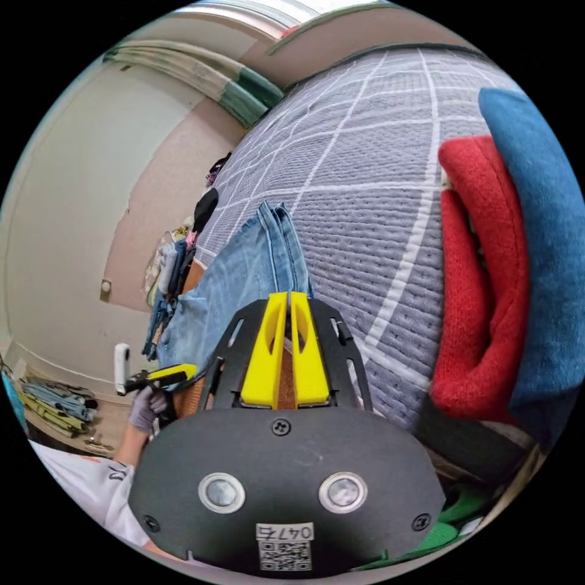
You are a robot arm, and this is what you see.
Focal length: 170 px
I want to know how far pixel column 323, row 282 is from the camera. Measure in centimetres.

It's 20.9 centimetres away.

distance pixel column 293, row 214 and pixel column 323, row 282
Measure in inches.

Around 6.0 inches.

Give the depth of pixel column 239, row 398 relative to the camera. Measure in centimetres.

Somewhere near 6.2 centimetres.

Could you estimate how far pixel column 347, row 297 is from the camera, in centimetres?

Maybe 18.2 centimetres.

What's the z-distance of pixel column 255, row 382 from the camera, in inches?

That's 2.6 inches.

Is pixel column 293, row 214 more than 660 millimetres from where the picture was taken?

no

